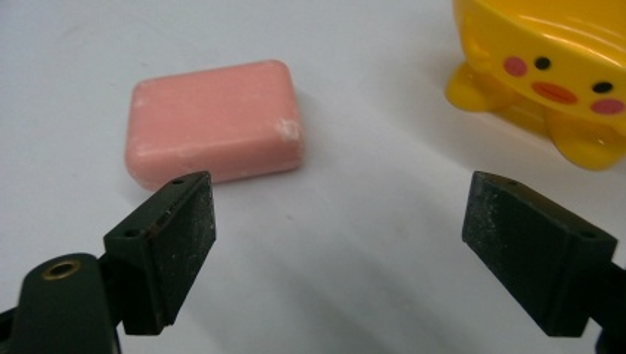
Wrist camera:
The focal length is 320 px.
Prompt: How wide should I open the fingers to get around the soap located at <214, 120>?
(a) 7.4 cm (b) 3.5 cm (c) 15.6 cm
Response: (a) 7.4 cm

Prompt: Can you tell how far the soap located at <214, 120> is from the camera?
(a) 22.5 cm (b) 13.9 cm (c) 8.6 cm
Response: (b) 13.9 cm

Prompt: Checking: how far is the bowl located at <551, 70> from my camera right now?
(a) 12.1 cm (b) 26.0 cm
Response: (a) 12.1 cm

